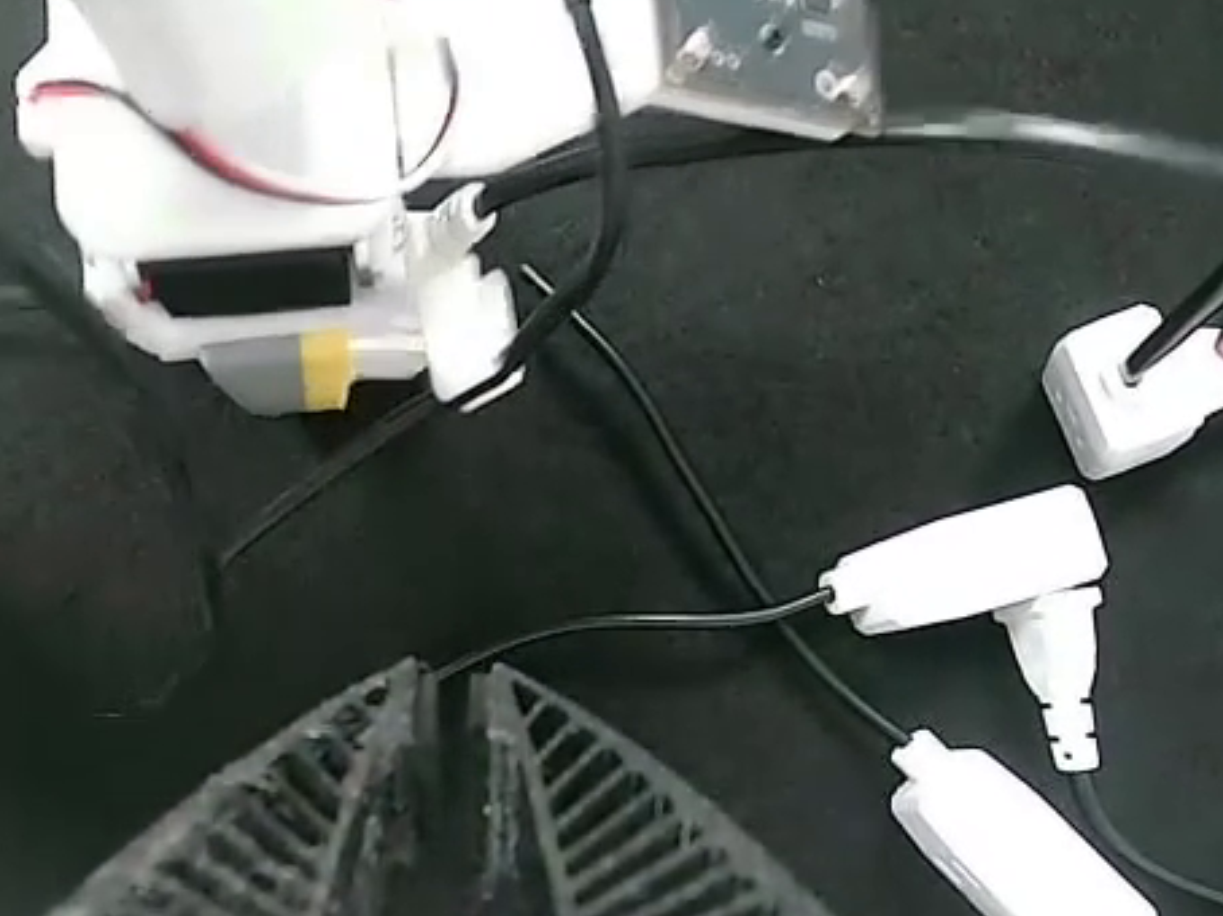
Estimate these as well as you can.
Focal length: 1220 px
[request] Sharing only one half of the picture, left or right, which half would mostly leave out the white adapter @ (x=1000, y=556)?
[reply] left
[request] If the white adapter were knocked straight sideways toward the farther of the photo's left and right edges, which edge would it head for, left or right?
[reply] left
